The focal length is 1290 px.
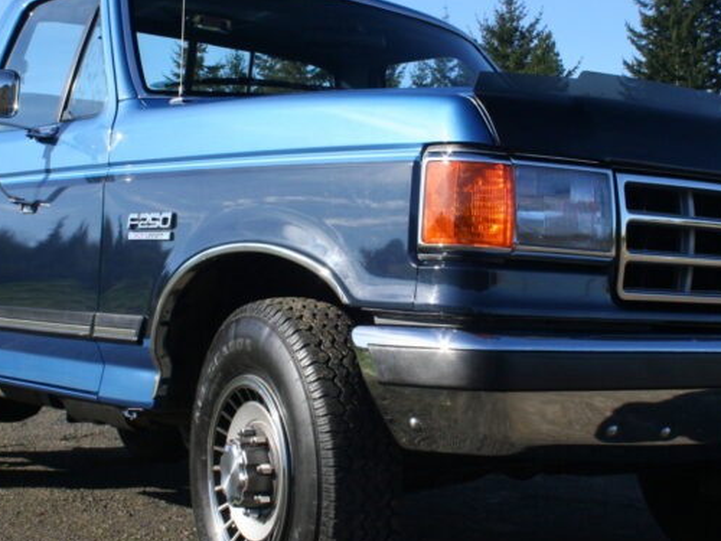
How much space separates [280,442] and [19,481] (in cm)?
324

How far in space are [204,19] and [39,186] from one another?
850mm

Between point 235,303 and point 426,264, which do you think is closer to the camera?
point 426,264

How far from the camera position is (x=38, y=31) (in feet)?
17.0

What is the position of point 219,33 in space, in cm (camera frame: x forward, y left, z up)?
(472, 52, 87)

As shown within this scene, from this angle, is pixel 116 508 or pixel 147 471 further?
pixel 147 471

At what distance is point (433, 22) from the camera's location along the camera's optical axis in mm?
5474

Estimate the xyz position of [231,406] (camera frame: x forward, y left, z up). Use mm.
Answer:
(3526, 352, -370)

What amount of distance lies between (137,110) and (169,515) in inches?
73.1

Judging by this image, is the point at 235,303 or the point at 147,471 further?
the point at 147,471

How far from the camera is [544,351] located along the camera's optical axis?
2.91 meters

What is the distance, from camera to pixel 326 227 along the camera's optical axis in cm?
324

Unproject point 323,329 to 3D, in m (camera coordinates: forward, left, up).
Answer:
(3.18, 0.09, -0.15)

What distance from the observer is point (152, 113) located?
13.3ft

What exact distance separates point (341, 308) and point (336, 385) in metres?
0.31

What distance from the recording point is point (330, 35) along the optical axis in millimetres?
5032

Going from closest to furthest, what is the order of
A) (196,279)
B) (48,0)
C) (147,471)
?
(196,279) < (48,0) < (147,471)

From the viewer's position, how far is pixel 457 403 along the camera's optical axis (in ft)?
9.54

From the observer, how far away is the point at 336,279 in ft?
10.4

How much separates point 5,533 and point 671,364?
2816 millimetres

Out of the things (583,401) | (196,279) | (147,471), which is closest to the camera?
(583,401)

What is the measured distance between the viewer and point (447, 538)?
192 inches

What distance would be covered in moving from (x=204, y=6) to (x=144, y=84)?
0.53 m
